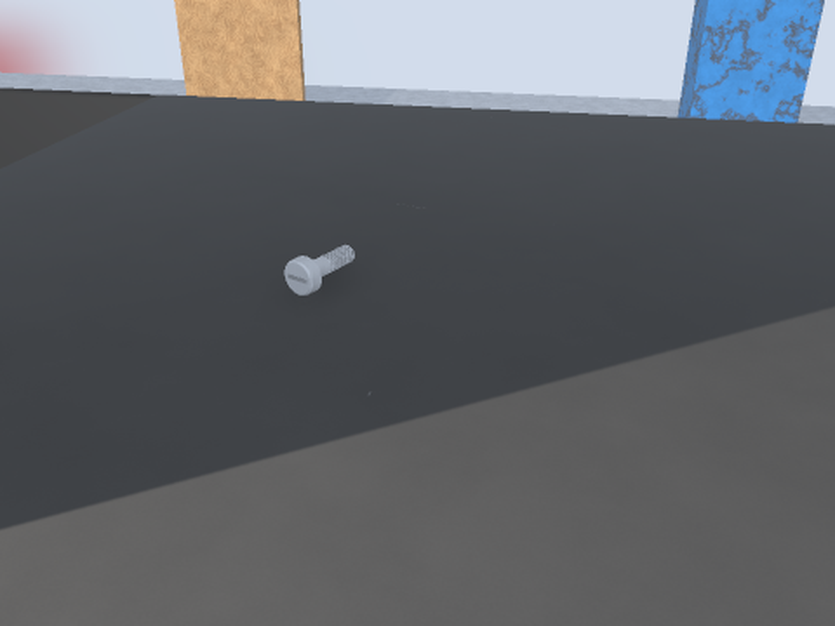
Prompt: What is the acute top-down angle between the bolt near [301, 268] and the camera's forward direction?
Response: Around 35 deg.

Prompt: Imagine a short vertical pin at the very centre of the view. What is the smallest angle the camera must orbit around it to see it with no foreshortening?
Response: Around 28 deg.

